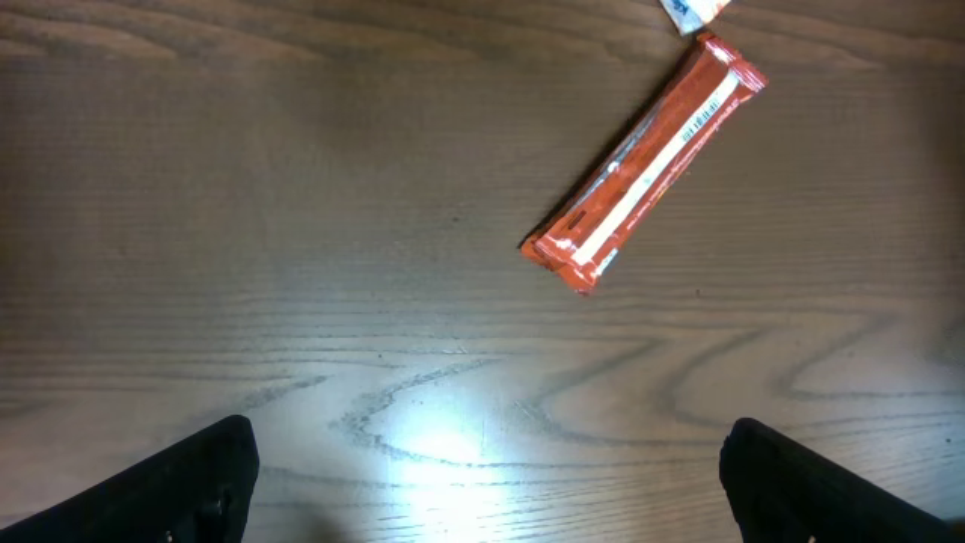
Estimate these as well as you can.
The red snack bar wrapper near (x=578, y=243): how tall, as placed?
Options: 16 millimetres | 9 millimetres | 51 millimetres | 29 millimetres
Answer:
29 millimetres
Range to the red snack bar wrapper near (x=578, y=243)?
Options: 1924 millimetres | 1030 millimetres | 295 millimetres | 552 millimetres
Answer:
295 millimetres
